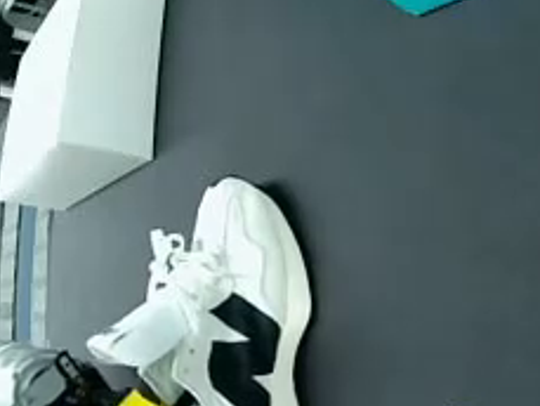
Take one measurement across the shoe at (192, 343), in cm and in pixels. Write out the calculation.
Actual size ≈ 16.6 cm
Opposite edges: (90, 341), (298, 347)
Size in pixels = sqrt((298 - 90)^2 + (347 - 341)^2) = 208 px
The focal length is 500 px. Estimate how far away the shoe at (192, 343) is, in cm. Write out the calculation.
Distance from the camera = focal length * actual size / size in pixels = 500 * 16.6 / 208 = 39.9 cm
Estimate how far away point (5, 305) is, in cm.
133.5
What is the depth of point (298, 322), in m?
0.401
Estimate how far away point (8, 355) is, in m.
0.488
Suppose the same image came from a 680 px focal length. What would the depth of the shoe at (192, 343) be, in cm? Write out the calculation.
Distance from the camera = focal length * actual size / size in pixels = 680 * 16.6 / 208 = 54.3 cm
